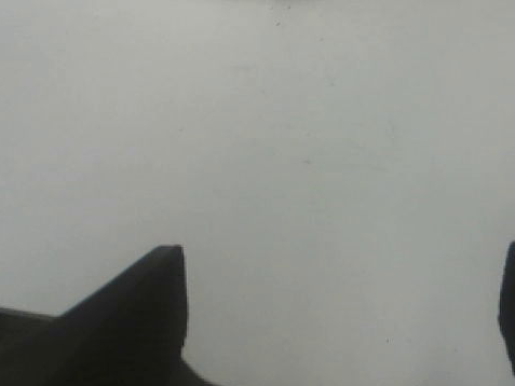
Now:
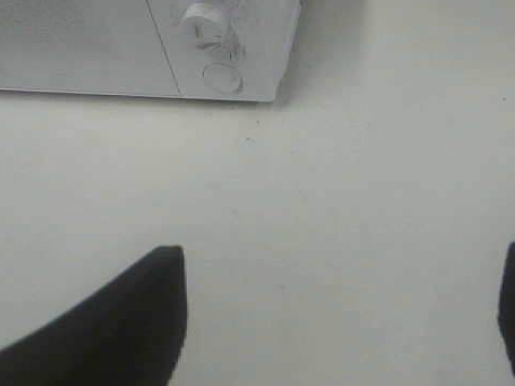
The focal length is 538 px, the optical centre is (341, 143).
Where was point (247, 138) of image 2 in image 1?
[279, 23]
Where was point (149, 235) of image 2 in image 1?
[181, 107]
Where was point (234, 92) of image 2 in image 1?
out of view
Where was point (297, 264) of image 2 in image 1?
[323, 142]
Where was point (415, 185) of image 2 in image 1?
[445, 75]
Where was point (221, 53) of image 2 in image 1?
out of view
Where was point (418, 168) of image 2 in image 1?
[449, 59]
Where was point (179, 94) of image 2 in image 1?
out of view
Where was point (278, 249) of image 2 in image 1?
[305, 127]
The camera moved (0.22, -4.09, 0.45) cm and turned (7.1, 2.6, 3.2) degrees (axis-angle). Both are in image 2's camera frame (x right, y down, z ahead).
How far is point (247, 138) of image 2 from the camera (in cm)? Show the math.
Match in image 1: (279, 23)
Lens distortion: small
Without the rotation = (279, 23) rotated by (-7.1, -2.6, -3.2) degrees = (251, 95)
Disparity in y = 95 - 138 = -43 px
Pixels from centre = 95 - 143 = -48 px
Depth = (focal length · move down - pixels from centre · move ahead) / disparity = (538 · (-4.09) - (-48) · 0.45) / (-43) = (-2200.42 - (-21.6)) / (-43) = -2178.82 / (-43) = 50.7 cm
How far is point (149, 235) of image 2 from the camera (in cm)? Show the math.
Match in image 1: (181, 107)
Lens distortion: small
Without the rotation = (181, 107) rotated by (-7.1, -2.6, -3.2) degrees = (154, 184)
Disparity in y = 184 - 235 = -51 px
Pixels from centre = 184 - 143 = 41 px
Depth = (focal length · move down - pixels from centre · move ahead) / disparity = (538 · (-4.09) - 41 · 0.45) / (-51) = (-2200.42 - 18.45) / (-51) = -2218.87 / (-51) = 43.5 cm
